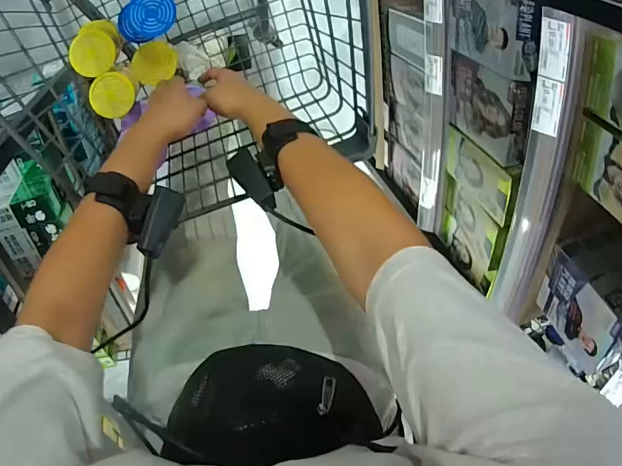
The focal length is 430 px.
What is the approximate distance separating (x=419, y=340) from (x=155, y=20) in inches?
19.90

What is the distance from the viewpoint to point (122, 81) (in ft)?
1.73

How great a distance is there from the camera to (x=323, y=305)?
24.33 inches

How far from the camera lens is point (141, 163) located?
40.6cm

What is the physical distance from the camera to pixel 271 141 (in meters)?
0.43

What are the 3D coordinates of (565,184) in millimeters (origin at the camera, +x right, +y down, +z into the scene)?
(407, -71, 585)

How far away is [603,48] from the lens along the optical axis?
420 millimetres

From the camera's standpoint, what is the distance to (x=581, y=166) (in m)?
0.54

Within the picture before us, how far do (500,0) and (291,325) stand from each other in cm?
57.4

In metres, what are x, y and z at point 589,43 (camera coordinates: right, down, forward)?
(0.384, -0.244, 0.439)

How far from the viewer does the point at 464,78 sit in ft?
2.40

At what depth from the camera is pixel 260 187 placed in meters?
0.44

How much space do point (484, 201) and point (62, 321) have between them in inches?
28.78

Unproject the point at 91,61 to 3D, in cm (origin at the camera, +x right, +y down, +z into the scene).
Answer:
(-29.8, -23.5, 49.1)

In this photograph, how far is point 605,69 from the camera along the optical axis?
428mm
